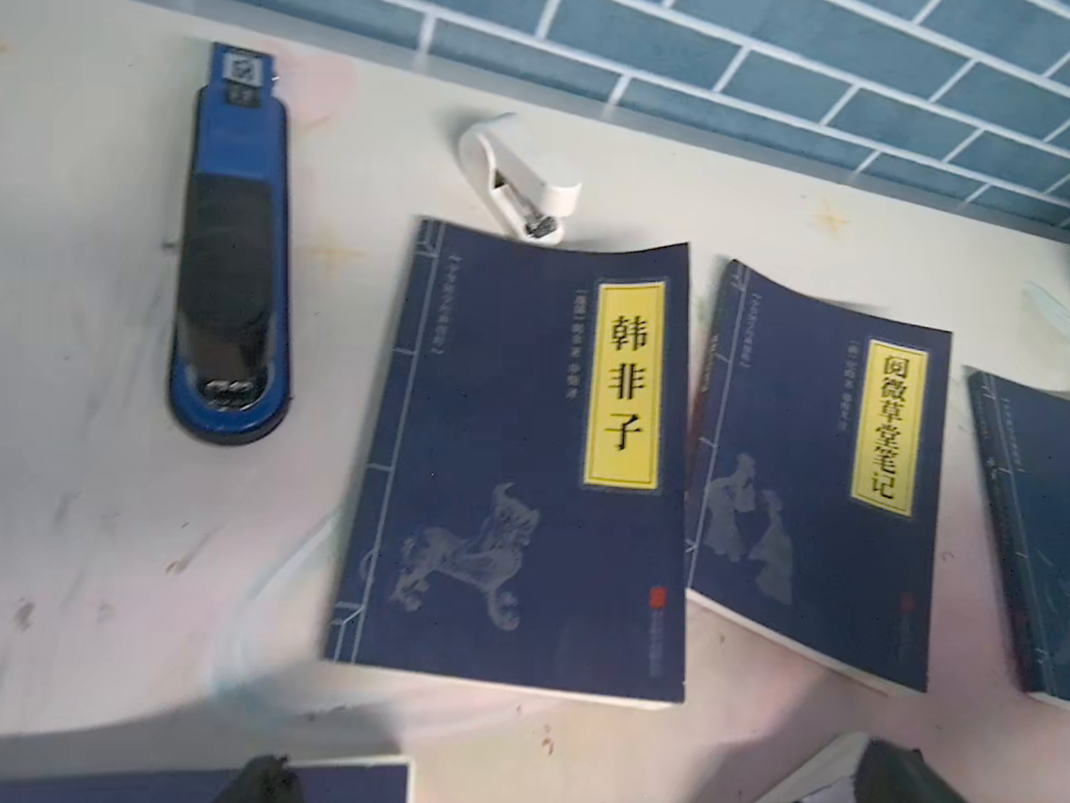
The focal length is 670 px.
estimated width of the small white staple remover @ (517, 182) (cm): 4.3
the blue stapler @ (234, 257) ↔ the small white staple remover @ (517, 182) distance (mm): 138
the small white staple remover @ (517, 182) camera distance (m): 0.314
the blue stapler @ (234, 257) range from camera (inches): 8.4
